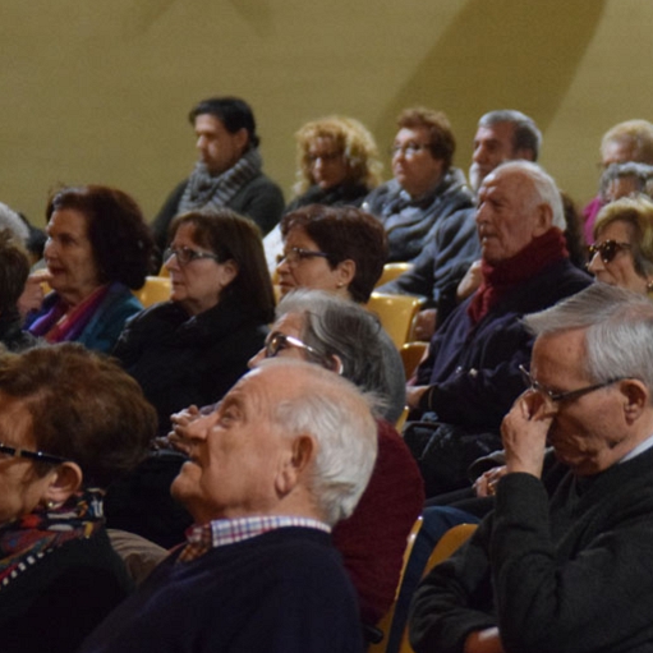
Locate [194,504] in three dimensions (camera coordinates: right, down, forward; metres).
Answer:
(-0.17, 0.23, 3.76)

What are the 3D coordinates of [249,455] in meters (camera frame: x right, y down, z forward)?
(-0.10, 0.17, 3.70)

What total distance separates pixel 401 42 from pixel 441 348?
20.2 feet

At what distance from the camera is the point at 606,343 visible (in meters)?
4.50

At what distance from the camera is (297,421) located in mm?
3706

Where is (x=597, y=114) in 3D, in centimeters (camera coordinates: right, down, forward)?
(132, -103, 1407)

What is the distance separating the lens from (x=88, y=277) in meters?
8.69

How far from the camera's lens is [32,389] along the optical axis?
14.4 feet

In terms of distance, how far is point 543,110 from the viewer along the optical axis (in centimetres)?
1411

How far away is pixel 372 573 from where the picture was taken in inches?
197

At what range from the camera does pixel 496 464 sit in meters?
6.62

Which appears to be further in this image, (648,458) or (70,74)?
(70,74)

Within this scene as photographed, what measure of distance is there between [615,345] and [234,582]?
1.22m

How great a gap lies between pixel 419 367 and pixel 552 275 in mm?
830

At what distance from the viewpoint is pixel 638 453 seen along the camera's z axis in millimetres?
4423

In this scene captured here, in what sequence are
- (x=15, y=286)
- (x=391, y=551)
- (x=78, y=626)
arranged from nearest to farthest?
(x=78, y=626), (x=391, y=551), (x=15, y=286)

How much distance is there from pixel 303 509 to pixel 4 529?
73 centimetres

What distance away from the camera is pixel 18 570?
408cm

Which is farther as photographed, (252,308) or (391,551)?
(252,308)

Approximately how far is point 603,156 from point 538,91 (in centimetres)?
184

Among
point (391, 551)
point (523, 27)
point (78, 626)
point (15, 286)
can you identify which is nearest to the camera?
point (78, 626)

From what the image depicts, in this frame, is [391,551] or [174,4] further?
[174,4]

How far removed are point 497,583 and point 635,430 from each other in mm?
348
